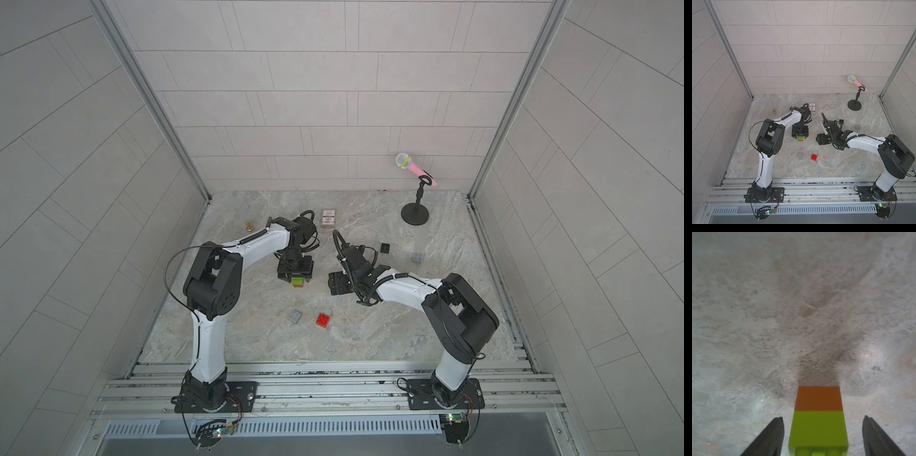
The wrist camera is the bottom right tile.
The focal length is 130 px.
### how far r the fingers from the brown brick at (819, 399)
1.9 centimeters.

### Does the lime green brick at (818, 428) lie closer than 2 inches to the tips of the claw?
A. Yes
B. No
A

